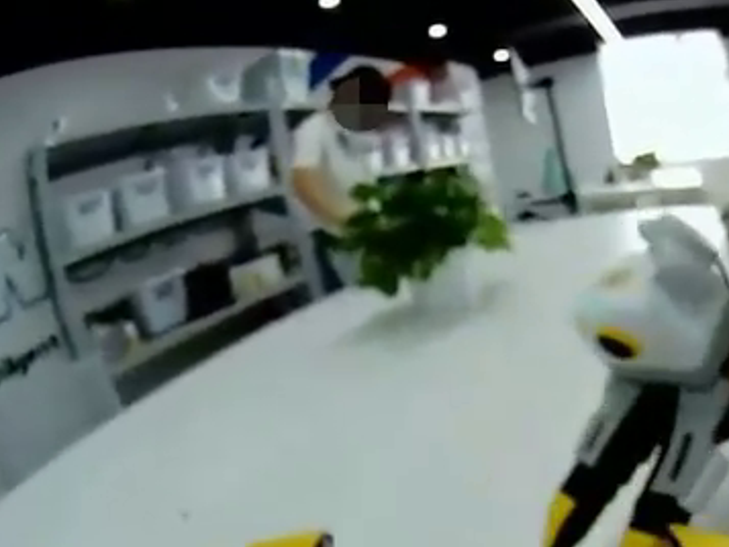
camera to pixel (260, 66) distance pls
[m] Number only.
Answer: 2.57
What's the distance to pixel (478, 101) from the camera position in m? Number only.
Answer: 4.55
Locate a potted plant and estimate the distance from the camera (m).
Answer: (417, 223), 0.81 meters
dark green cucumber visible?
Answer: no
